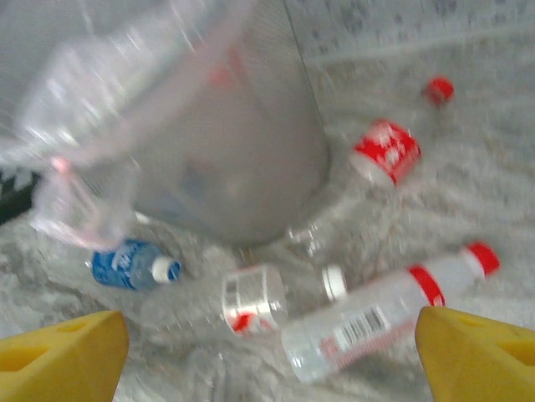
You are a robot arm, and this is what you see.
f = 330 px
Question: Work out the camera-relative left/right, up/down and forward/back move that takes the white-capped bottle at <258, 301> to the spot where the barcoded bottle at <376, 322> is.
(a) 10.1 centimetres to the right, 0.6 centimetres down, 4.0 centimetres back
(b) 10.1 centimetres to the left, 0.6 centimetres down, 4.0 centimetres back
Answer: a

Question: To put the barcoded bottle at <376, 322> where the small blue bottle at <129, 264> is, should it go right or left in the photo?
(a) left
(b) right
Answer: a

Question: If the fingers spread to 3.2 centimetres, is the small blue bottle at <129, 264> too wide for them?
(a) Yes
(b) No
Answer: a

